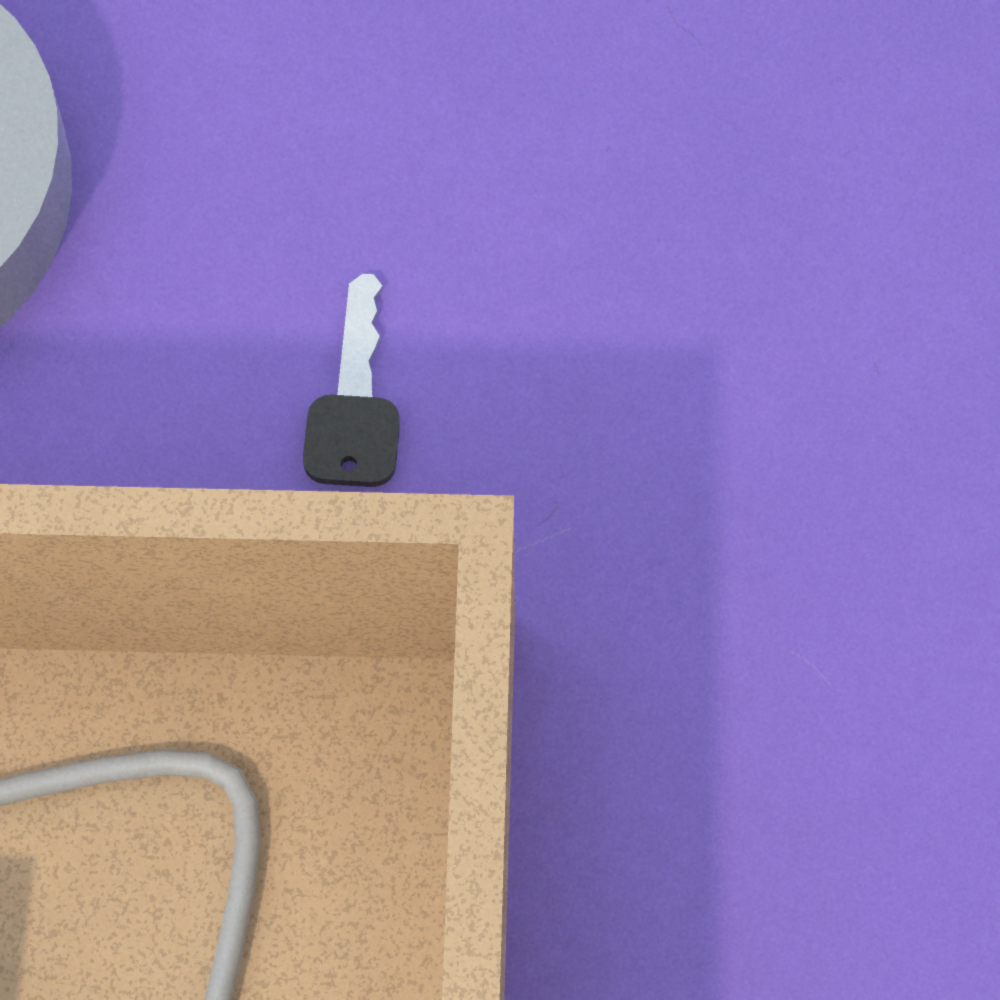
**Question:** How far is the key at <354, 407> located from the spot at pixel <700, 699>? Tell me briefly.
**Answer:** Looks like 11.1 cm.

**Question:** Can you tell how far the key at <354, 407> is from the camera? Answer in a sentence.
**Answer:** Its depth is about 70.1 cm.

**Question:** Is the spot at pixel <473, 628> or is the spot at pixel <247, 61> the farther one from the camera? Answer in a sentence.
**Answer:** The more distant is the spot at pixel <247, 61>.

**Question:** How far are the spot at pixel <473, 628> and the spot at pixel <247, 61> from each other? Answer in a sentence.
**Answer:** They're about 20.8 cm apart.

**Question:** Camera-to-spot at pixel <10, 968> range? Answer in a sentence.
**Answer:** That's 64.7 cm.

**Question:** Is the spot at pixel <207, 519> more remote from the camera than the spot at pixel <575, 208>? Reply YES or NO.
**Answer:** NO

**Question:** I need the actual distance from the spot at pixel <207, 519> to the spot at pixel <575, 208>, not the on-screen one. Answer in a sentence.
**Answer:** They're about 16.0 cm apart.

